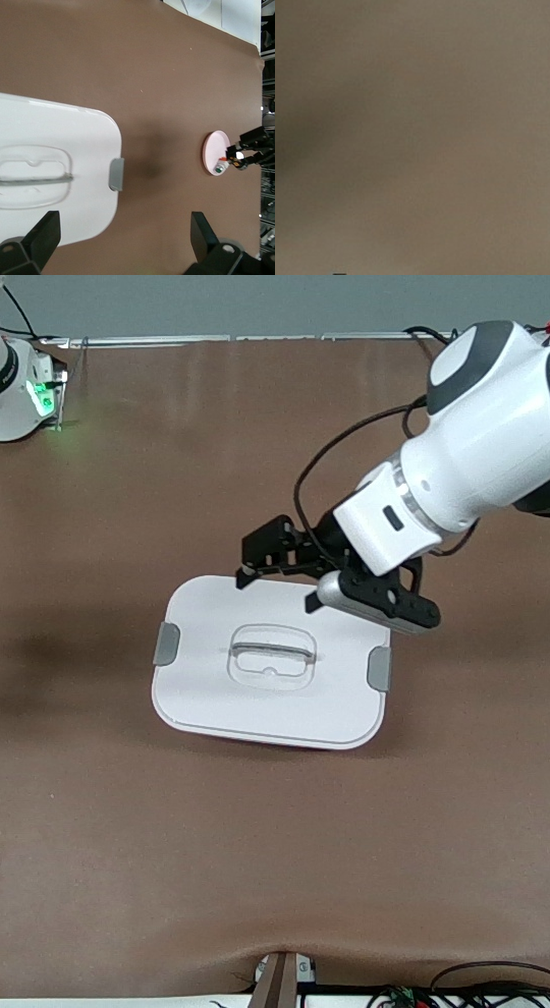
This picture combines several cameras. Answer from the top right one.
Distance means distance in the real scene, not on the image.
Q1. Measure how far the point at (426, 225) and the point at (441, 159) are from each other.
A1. Approximately 71 millimetres.

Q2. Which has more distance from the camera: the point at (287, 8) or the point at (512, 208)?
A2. The point at (512, 208).

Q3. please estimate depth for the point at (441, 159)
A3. Approximately 400 millimetres.

